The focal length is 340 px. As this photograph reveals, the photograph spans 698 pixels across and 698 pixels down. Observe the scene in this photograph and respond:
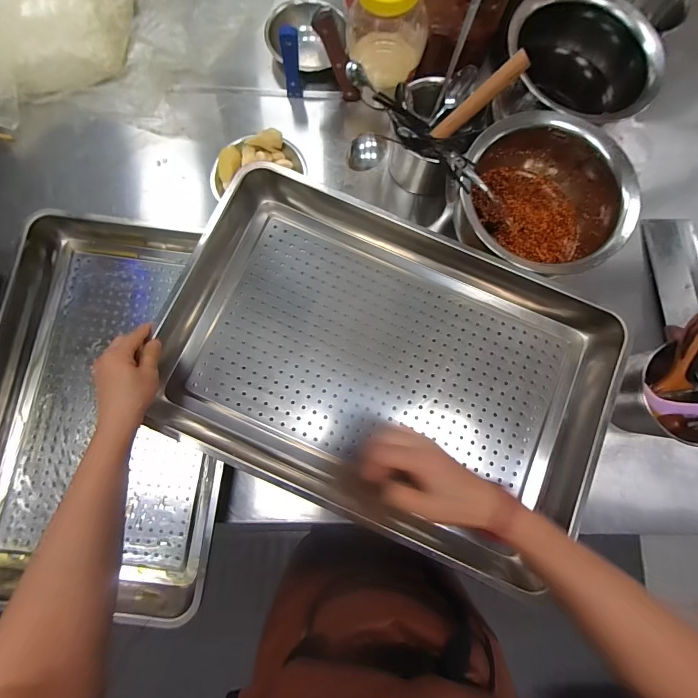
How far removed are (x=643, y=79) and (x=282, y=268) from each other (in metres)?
0.656

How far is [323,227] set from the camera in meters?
0.517

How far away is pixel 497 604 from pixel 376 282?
5.023 feet

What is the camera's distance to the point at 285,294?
502 millimetres

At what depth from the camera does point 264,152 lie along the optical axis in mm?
601

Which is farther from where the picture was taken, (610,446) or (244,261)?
(610,446)

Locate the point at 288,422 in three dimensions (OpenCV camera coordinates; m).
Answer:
(-0.085, 0.103, 0.474)

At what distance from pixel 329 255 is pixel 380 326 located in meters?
0.134

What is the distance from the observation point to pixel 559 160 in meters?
0.560

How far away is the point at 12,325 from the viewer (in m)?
0.543

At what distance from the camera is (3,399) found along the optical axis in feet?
1.757

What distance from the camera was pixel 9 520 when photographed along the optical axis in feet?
1.705

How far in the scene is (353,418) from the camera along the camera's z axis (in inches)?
18.92

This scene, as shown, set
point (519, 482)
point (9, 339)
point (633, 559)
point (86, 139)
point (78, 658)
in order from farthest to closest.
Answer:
point (633, 559) > point (86, 139) > point (9, 339) > point (519, 482) > point (78, 658)

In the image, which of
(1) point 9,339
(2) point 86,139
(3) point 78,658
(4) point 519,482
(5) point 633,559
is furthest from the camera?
(5) point 633,559

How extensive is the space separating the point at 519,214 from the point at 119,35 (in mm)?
814

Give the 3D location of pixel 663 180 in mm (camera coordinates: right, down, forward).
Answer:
(677, -364, 725)

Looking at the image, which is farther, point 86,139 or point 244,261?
point 86,139

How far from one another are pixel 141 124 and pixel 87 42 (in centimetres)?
14.6

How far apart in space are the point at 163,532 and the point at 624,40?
1070mm

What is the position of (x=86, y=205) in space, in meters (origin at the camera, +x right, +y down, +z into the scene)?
(-0.488, -0.267, 0.627)

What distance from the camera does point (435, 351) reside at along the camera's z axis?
0.495 m
